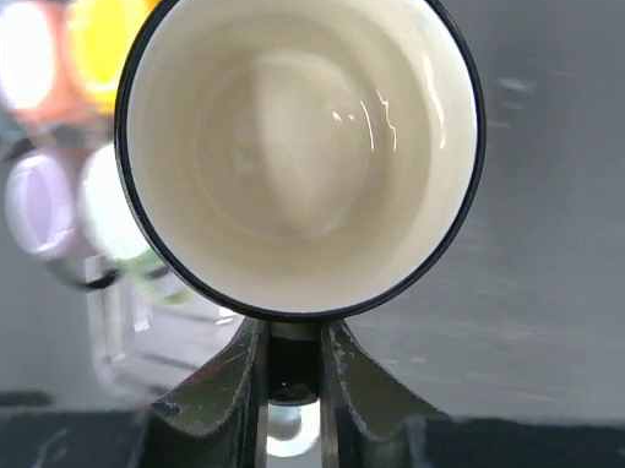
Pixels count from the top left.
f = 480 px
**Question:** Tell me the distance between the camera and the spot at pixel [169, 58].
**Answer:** about 0.112 metres

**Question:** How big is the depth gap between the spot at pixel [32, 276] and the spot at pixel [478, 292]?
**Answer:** about 0.264 metres

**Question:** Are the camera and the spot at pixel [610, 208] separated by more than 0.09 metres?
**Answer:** yes

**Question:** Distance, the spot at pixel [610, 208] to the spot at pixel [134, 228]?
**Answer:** about 0.258 metres

